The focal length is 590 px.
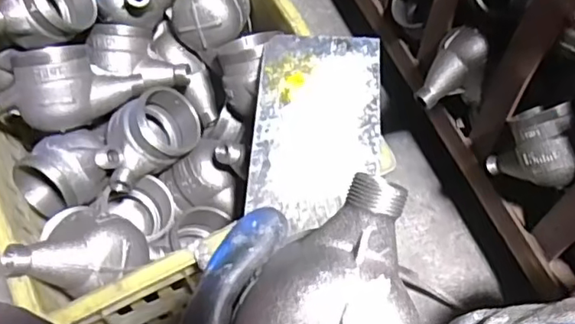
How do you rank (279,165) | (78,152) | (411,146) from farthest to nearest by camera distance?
1. (411,146)
2. (78,152)
3. (279,165)

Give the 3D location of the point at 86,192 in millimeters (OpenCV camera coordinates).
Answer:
(-212, 33, 621)

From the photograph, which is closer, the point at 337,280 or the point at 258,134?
the point at 337,280

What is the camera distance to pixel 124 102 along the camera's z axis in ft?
2.08

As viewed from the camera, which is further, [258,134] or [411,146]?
[411,146]

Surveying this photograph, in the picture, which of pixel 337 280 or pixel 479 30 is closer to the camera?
pixel 337 280

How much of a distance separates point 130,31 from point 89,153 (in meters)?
0.16

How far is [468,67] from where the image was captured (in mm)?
656

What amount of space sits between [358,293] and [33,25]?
50.5cm

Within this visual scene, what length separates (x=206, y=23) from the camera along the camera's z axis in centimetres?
67.2

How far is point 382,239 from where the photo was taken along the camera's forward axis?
0.25 m

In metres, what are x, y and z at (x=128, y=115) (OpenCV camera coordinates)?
(-0.168, -0.049, 0.622)

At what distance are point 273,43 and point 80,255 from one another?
0.921ft

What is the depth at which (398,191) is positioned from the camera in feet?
0.82

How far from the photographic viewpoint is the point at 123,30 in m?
0.68

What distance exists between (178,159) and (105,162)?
3.18 inches

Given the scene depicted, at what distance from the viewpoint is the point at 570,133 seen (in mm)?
573

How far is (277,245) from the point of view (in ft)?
0.91

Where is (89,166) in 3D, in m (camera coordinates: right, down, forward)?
(-0.206, 0.005, 0.613)

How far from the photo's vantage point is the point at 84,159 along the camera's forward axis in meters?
0.61

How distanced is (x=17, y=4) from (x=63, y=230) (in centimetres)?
23.4

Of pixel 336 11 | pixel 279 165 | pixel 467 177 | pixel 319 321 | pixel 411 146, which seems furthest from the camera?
pixel 336 11

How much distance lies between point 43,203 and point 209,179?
0.608 feet
